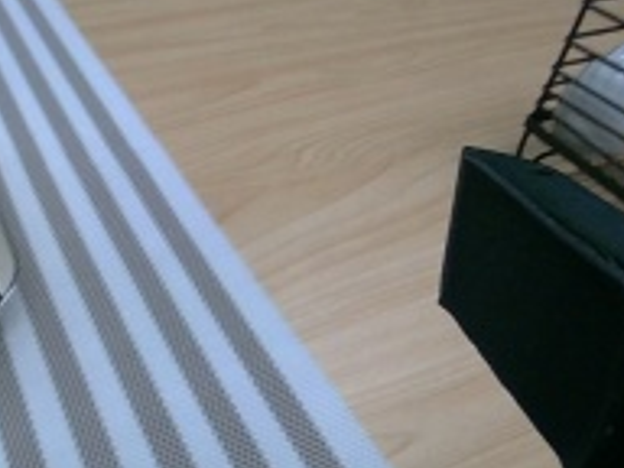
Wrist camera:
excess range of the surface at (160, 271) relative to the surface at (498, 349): 7.6 in
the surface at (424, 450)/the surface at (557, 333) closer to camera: the surface at (557, 333)
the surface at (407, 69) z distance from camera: 18.2 in
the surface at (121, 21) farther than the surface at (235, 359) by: 7.4 in
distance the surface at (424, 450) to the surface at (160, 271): 4.8 in
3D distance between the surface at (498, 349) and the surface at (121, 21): 16.5 in
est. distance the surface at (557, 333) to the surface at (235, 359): 7.6 in
